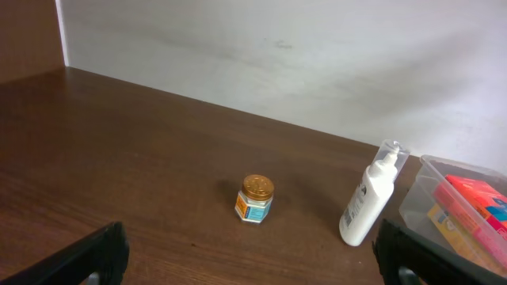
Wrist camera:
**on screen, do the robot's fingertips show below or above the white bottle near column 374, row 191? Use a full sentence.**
The robot's fingertips appear below the white bottle near column 374, row 191 in the photo.

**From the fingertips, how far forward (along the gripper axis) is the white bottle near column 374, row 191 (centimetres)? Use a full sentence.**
Counting only the direction the gripper points, the white bottle near column 374, row 191 is ahead of the jaw tips by 15.8 cm.

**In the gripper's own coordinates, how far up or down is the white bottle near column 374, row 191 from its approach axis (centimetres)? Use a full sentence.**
The gripper's vertical error to the white bottle near column 374, row 191, expressed in its own frame, is 9.9 cm down.

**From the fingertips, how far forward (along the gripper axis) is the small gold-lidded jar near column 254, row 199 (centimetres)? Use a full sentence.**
Counting only the direction the gripper points, the small gold-lidded jar near column 254, row 199 is ahead of the jaw tips by 17.2 cm.

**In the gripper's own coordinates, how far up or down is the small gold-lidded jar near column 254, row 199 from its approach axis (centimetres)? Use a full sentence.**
The gripper's vertical error to the small gold-lidded jar near column 254, row 199, expressed in its own frame, is 12.0 cm down.

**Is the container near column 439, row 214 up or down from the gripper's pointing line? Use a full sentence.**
To aim directly at the container near column 439, row 214, the end effector must shift, in its own frame, down.

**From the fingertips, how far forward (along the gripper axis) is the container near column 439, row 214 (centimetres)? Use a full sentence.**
Counting only the direction the gripper points, the container near column 439, row 214 is ahead of the jaw tips by 18.5 cm.

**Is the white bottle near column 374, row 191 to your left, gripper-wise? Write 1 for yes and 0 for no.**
0

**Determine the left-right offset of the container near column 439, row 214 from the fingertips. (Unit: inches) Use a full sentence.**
The horizontal offset in the image from the tool tip to the container near column 439, row 214 is 9.4 in to the right.

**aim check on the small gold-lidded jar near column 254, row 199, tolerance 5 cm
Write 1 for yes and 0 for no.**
0

